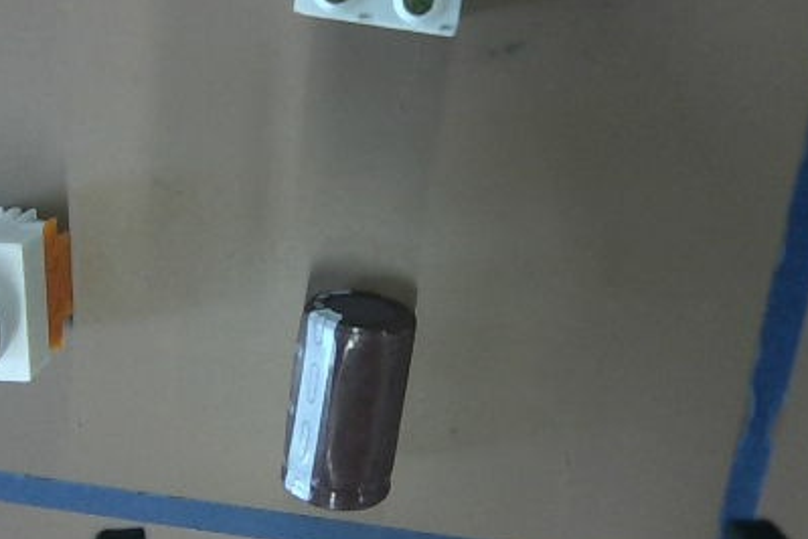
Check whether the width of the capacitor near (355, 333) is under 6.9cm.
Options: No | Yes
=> Yes
